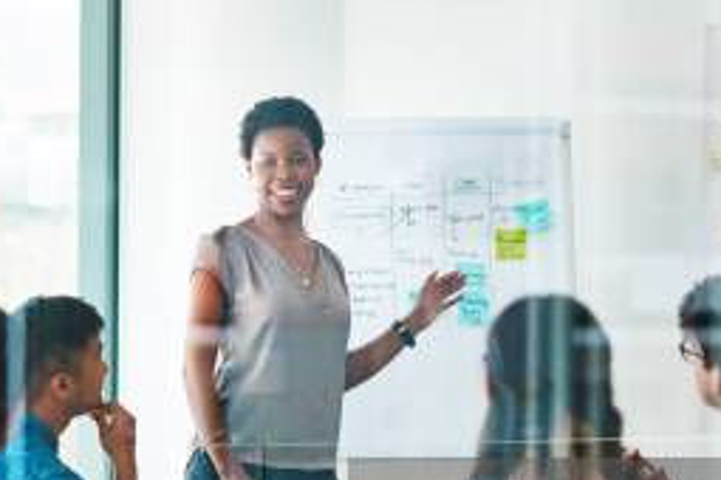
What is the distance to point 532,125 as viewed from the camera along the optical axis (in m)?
3.24

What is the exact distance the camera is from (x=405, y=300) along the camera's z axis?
3130mm

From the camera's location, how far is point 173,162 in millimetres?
3164

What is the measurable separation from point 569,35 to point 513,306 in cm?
44

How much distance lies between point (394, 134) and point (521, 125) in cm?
21

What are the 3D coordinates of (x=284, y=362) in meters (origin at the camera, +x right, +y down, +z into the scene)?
(-0.12, 0.19, 3.14)

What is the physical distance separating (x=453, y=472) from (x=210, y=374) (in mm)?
432

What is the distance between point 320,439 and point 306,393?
0.28ft

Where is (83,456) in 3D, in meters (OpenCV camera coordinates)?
(-0.43, 0.34, 3.06)

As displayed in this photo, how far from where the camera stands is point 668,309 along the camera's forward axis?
9.82ft

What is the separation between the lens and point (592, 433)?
9.51 feet

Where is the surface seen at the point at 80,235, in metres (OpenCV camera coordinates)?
(-0.45, -0.01, 3.16)

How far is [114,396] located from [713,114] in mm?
1007

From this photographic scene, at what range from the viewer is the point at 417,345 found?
121 inches

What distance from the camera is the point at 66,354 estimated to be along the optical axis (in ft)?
10.2

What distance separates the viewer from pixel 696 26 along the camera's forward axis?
3058 mm

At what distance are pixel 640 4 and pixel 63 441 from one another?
1.11m

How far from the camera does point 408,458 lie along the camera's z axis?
2.95 m
